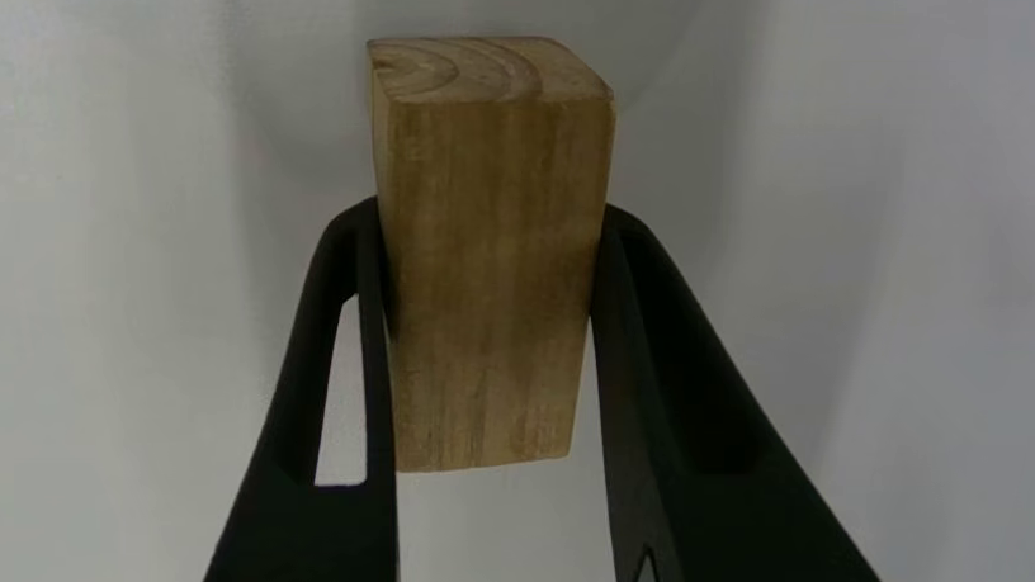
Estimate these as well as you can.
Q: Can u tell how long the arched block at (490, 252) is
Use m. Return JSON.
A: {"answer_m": 0.063}
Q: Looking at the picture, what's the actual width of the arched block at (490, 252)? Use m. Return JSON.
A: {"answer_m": 0.027}
